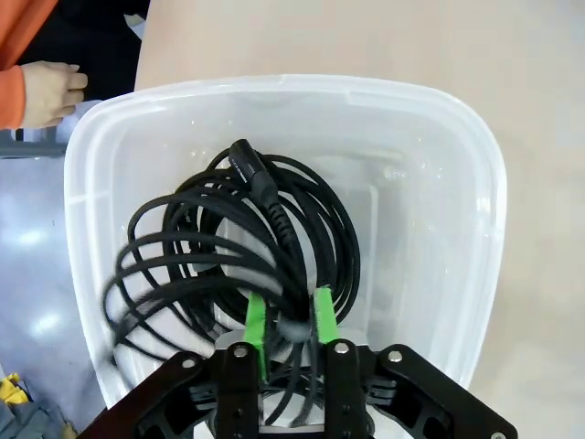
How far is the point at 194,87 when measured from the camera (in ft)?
0.413

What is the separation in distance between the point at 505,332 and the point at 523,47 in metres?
0.232

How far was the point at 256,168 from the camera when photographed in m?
0.155

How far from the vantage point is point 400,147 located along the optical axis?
0.217 metres

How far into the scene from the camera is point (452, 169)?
0.214 m

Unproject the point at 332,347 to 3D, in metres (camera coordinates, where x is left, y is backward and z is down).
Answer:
(-0.014, -0.105, 0.041)

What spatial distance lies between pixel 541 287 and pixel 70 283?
1965mm

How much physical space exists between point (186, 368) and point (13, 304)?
2.681m

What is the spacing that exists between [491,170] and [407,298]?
153mm

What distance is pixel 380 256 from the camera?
0.234 metres

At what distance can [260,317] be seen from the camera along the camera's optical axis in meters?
0.127

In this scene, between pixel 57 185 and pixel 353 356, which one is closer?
pixel 353 356

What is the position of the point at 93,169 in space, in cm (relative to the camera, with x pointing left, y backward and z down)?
(10.6, -15.5, -3.0)

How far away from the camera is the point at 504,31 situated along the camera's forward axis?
0.593 ft

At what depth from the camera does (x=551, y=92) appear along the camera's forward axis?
0.182m

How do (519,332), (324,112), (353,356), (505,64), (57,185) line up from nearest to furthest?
(353,356) → (324,112) → (505,64) → (519,332) → (57,185)

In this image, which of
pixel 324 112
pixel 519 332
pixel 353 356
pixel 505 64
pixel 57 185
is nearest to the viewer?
pixel 353 356

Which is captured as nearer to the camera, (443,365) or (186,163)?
(443,365)

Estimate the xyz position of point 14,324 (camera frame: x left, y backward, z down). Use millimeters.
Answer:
(2161, -1844, 770)

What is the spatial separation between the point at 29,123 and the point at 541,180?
557 mm

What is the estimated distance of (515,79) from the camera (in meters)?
0.188

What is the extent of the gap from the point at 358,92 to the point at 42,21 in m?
0.453

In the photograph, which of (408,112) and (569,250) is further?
(569,250)
